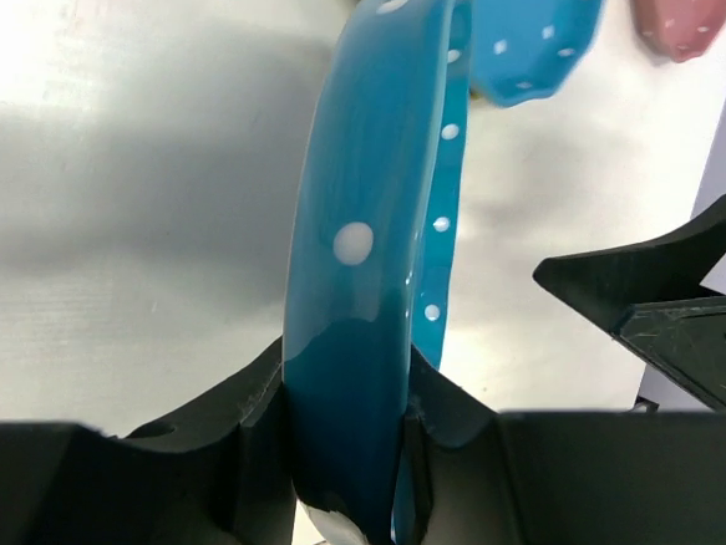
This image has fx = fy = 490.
Point 244,312 lies at roughly 25.4cm from the camera.
Point 21,218 lies at roughly 18.4cm from the camera.
Point 631,259 lies at roughly 24.7cm from the camera.
